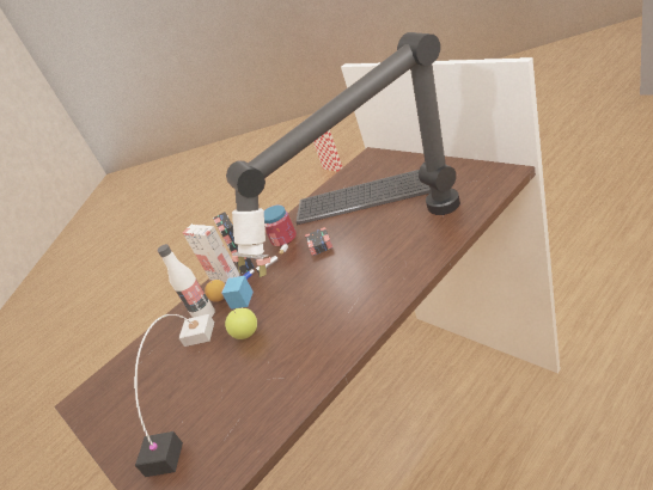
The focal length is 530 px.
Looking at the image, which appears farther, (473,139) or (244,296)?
(473,139)

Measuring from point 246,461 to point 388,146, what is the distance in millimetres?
1164

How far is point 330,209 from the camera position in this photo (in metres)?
1.580

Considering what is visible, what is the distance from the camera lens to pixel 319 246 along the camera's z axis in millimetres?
1436

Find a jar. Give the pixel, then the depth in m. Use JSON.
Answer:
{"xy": [279, 226], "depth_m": 1.493}

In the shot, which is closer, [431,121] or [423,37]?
[423,37]

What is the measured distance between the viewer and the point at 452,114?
1534 mm

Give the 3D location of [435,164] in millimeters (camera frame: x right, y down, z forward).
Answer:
(275, -203, 1340)

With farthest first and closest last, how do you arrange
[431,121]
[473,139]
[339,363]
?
[473,139]
[431,121]
[339,363]

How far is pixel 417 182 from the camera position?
1548mm

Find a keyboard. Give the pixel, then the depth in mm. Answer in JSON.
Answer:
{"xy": [361, 197], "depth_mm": 1578}

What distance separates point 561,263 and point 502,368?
2.086ft

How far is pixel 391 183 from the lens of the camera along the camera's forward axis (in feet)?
5.215

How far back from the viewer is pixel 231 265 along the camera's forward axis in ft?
4.775

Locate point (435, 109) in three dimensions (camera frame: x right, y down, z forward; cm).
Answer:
(26.0, -32.3, 126.9)

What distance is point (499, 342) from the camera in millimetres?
2060

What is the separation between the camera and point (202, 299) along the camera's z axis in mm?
1341

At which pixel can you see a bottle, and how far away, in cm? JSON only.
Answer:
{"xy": [185, 285], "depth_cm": 129.7}

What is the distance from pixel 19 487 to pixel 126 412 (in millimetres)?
1603

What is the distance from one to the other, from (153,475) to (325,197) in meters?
0.934

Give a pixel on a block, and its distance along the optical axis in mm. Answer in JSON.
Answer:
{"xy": [237, 292], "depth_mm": 1330}
